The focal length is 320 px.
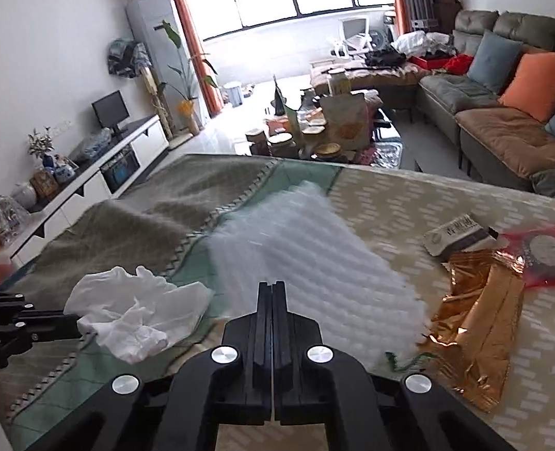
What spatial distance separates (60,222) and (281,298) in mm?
2052

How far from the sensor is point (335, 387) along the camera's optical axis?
67 millimetres

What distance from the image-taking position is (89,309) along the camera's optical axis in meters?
0.19

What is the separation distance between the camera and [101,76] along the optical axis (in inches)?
95.95

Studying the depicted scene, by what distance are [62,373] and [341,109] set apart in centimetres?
111.3

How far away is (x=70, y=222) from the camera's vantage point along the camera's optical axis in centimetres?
173.6

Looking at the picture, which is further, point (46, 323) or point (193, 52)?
point (193, 52)

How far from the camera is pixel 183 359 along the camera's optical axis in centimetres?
20.5

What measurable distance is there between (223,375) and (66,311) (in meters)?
0.18

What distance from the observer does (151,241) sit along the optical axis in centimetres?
33.0

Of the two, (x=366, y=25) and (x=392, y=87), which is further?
(x=366, y=25)

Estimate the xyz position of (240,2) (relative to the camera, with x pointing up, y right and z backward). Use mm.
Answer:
(3464, -560, -4044)

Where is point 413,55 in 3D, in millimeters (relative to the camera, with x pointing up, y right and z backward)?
(1447, 1189, -2269)

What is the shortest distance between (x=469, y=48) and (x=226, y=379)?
106.87 inches

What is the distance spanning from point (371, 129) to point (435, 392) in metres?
1.24

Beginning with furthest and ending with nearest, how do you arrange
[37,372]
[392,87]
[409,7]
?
1. [409,7]
2. [392,87]
3. [37,372]

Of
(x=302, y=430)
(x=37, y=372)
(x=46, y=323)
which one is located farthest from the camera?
(x=37, y=372)

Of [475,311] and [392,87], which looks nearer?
[475,311]

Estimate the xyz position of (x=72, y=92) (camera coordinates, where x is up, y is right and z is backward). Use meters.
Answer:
(1.104, -1.731, -2.093)

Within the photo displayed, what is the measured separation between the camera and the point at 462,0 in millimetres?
2185

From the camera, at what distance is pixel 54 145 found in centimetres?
193.3

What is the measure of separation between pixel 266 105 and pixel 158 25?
1.59 m

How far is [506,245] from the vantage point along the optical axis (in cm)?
21.1
